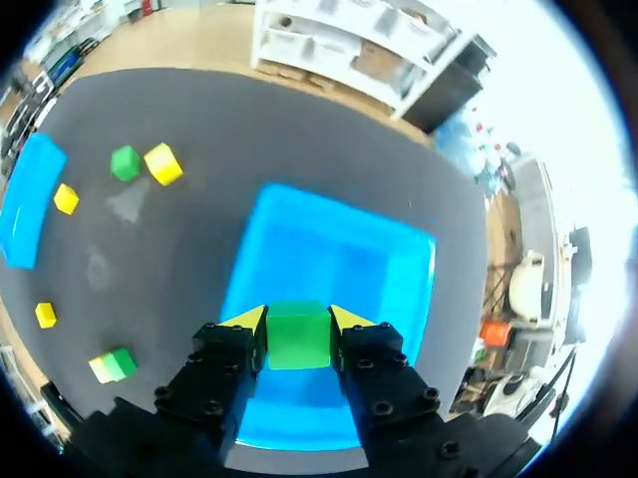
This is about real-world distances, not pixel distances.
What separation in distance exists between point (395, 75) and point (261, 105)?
1.433 meters

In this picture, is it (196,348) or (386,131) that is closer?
(196,348)

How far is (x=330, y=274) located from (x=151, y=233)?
0.684ft

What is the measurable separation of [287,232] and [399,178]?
0.591ft

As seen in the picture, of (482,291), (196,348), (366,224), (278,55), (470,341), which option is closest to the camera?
(196,348)

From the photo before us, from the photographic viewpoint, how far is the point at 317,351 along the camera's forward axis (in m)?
0.094

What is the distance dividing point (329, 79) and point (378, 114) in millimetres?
424

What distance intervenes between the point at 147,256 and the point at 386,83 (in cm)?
162.9

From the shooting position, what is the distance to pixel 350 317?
0.098 metres

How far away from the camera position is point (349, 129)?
0.276 meters

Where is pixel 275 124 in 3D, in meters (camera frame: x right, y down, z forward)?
(-0.041, -0.144, 0.253)

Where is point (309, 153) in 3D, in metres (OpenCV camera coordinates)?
(0.003, -0.100, 0.253)

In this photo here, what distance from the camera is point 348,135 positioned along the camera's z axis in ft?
0.894

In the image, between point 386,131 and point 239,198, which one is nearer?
point 239,198

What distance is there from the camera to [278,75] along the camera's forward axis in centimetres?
118.6

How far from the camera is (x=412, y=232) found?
17.9cm

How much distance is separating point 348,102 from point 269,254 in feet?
4.626

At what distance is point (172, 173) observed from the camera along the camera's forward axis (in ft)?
0.658

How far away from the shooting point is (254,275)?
204mm

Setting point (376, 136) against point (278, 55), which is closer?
point (376, 136)

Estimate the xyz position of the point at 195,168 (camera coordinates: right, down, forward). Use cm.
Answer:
(-13.2, -7.7, 21.8)

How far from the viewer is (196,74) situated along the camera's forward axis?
249 millimetres

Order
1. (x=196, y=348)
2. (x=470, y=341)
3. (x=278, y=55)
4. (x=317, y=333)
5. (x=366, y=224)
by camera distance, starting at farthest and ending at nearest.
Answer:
(x=278, y=55) → (x=470, y=341) → (x=366, y=224) → (x=317, y=333) → (x=196, y=348)
